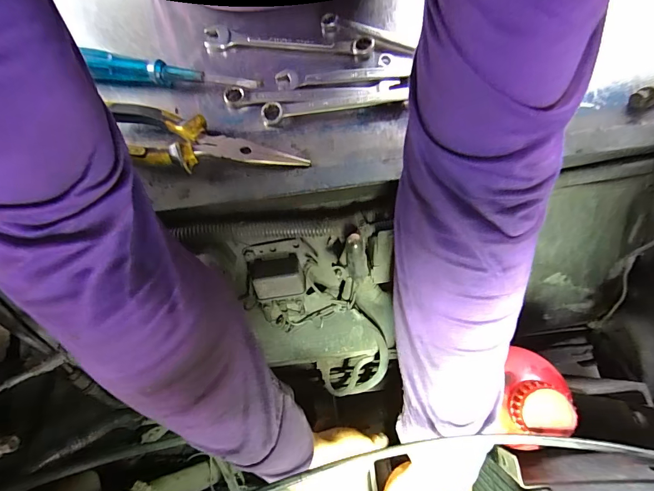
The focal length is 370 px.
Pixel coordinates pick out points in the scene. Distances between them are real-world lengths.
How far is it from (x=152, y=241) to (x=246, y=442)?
0.542ft

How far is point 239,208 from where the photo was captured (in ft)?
1.092

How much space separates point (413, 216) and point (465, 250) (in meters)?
0.046

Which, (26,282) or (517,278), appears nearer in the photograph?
(26,282)

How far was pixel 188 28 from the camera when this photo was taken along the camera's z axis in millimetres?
419

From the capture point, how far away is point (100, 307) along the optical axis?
0.704 feet

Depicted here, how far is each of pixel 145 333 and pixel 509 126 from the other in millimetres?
248

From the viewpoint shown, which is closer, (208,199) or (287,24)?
(208,199)

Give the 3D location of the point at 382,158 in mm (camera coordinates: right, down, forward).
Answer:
(51, -79, 333)

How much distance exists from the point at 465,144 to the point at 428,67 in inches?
2.03

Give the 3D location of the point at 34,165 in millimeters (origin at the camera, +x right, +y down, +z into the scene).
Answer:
(-144, -40, 181)

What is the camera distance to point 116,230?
22.3 cm

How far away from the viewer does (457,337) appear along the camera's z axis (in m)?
0.281

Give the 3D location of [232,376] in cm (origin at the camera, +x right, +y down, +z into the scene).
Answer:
(-7.0, 9.7, 27.2)

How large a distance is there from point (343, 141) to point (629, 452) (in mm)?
329

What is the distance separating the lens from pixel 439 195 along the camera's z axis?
25.2 centimetres

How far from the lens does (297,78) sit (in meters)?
0.358

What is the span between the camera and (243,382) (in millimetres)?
279

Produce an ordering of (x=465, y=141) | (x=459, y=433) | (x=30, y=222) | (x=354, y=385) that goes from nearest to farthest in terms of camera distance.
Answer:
(x=30, y=222) → (x=465, y=141) → (x=459, y=433) → (x=354, y=385)

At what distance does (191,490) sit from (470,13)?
27.24 inches

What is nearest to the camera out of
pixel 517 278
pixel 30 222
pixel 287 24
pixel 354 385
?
pixel 30 222

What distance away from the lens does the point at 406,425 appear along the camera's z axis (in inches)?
13.79
